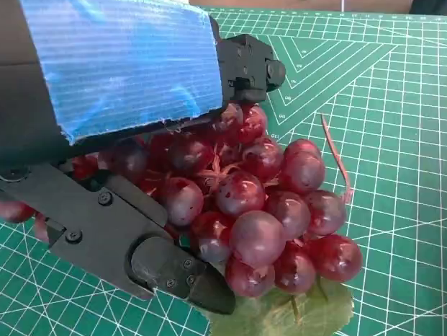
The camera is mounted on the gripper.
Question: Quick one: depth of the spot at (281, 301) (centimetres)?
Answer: About 10.5 cm

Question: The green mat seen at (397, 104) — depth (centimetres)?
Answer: About 16.9 cm

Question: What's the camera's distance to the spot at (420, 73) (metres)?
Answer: About 0.181 m

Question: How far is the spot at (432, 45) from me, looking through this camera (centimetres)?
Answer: About 19.4 cm

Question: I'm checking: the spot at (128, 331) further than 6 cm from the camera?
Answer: Yes

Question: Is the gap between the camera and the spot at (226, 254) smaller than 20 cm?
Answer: Yes

